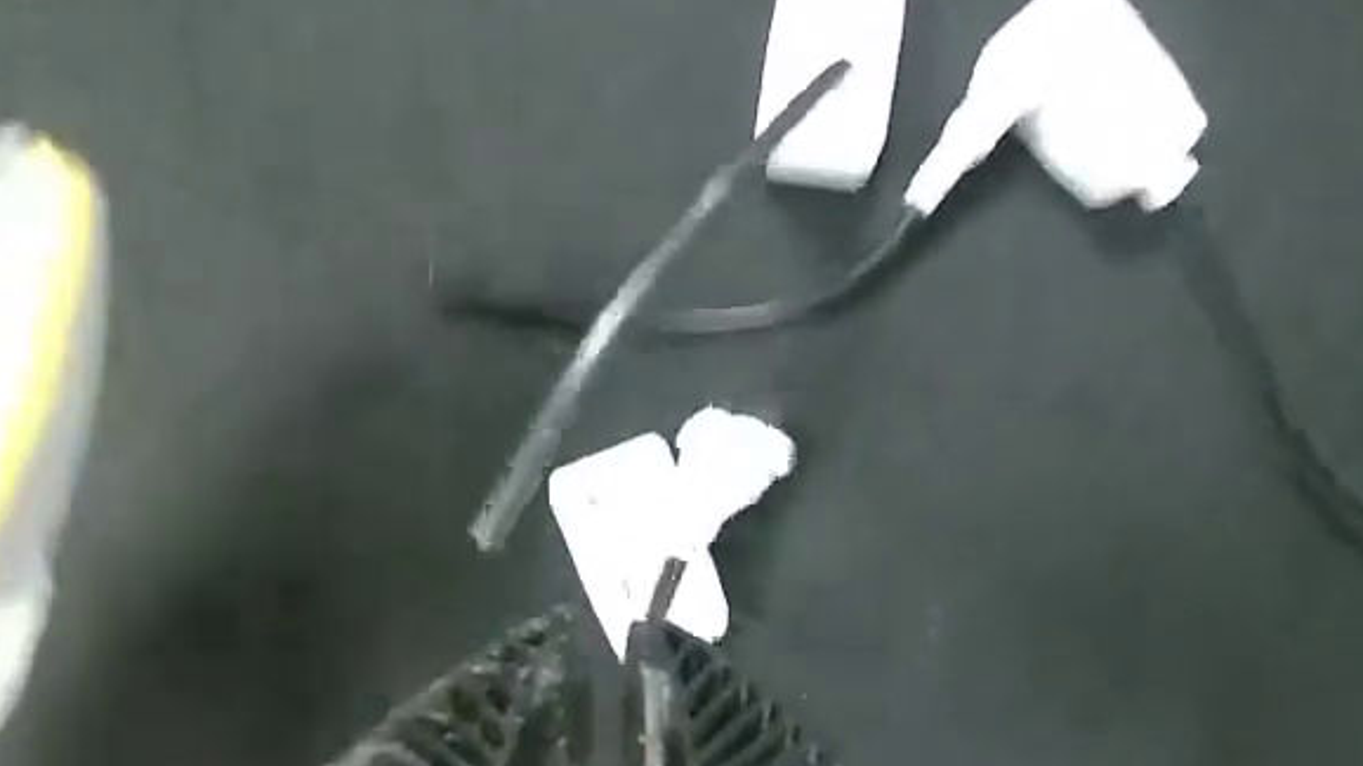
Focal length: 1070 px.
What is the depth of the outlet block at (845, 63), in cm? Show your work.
Real size ≈ 3.1 cm
Opposite edges: (765, 51), (897, 72)
Size in the image = √((897 - 765)² + (72 - 51)²) = 134 px
Depth = focal length · real size / size in the image = 1070 · 3.1 / 134 = 24.8 cm
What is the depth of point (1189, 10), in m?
0.260
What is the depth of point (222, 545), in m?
0.264
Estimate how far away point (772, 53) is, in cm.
24.4
